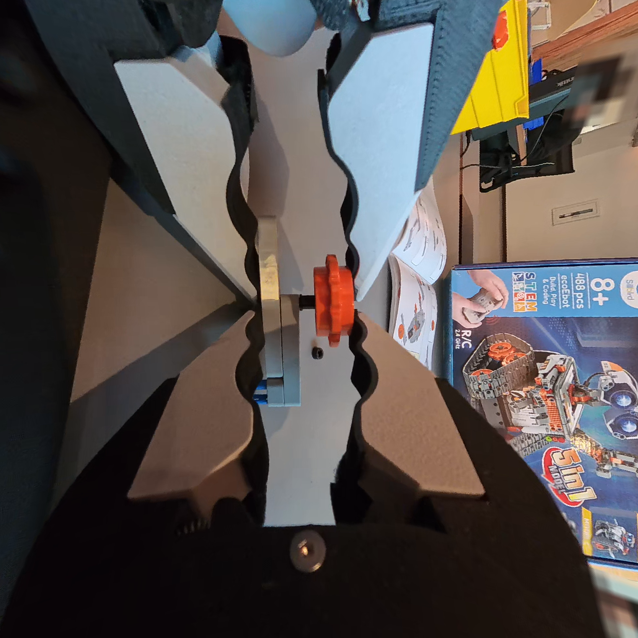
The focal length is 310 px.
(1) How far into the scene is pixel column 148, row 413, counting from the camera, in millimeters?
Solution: 78 mm
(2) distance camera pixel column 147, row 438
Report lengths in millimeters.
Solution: 71 mm
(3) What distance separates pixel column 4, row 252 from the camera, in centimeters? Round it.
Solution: 7 cm
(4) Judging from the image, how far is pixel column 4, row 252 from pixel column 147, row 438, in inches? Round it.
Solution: 2 in
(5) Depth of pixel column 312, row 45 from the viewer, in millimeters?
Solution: 214 mm
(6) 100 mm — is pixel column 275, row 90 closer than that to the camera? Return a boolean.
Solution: False
